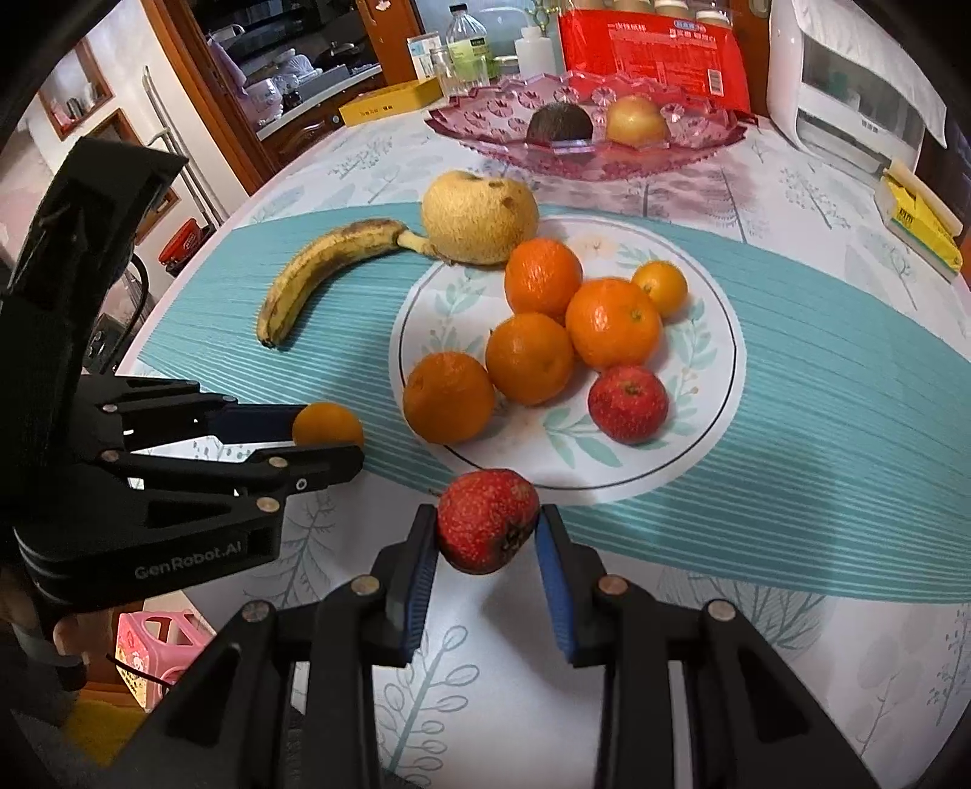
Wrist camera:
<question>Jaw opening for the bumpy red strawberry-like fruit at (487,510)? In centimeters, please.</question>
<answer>2.9</answer>
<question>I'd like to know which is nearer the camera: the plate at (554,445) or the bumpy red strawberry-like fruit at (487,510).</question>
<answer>bumpy red strawberry-like fruit</answer>
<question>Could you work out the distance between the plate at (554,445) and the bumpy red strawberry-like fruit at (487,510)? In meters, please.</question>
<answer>0.070</answer>
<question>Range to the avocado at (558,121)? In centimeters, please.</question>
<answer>23.7</answer>
